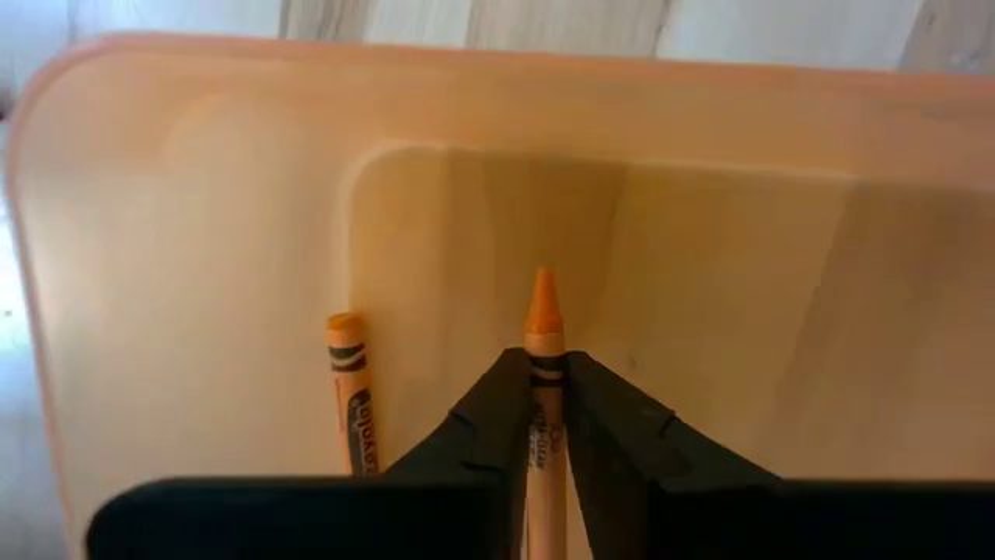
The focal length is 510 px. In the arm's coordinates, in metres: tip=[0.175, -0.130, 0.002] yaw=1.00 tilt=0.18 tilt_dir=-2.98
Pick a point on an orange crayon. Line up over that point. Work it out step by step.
Orange crayon: at (544, 324)
Spot straight below the gripper: (550, 349)
Offset right in the picture ~ -0.001 m
Offset up in the picture ~ 0.014 m
Picture right, in the arm's axes = (cos(yaw), sin(yaw)) = (cos(1.00), sin(1.00)) = (0.540, 0.841)
Picture up, in the arm's axes = (-sin(yaw), cos(yaw)) = (-0.841, 0.540)
Move = offset right * picture right + offset up * picture up = -0.001 * (0.540, 0.841) + 0.014 * (-0.841, 0.540) = (-0.012, 0.007) m
Target = tip + move = (0.175, -0.130) + (-0.012, 0.007) = (0.163, -0.123) m
Distance to move = sqrt((-0.012)**2 + 0.007**2) = 0.014 m
Lined up before moving (within 0.02 m)? 0.014 < 0.02, so yes
